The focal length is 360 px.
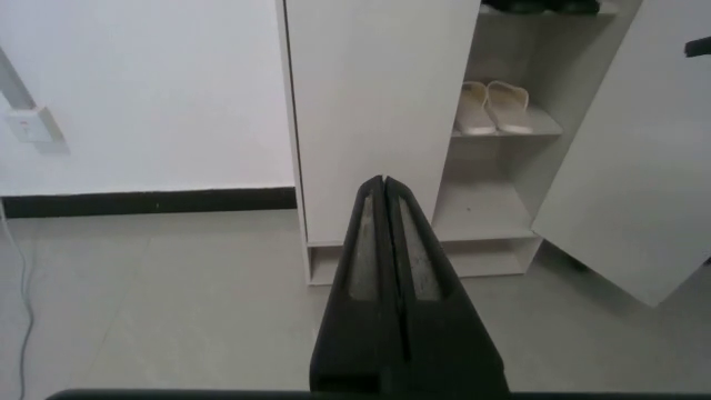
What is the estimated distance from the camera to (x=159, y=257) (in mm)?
853

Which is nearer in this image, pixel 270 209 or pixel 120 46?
pixel 120 46

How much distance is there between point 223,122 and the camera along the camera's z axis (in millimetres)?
810

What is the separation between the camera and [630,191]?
1.835 ft

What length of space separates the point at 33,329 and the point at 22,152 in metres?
0.395

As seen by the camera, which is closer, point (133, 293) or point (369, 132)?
point (369, 132)

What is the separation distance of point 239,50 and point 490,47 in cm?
51.1

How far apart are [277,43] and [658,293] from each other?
0.784 meters

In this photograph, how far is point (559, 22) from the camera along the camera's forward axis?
2.187 ft

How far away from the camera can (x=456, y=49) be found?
0.474m

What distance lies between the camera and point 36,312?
0.754m

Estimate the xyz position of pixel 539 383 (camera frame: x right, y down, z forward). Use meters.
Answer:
(0.336, 0.327, 0.660)

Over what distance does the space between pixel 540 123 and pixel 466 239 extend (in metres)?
0.260

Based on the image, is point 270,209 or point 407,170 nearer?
point 407,170

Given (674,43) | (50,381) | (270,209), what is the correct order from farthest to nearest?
(270,209) → (50,381) → (674,43)

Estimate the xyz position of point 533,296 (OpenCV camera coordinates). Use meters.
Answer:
(0.395, 0.202, 0.802)

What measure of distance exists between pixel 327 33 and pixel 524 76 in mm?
547

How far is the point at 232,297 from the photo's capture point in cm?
78.5

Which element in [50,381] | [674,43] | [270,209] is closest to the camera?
[674,43]

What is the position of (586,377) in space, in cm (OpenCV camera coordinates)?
(43.6, 32.6, 68.3)

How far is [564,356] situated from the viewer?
2.323 ft

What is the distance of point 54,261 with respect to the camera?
841mm

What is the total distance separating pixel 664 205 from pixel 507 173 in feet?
1.224
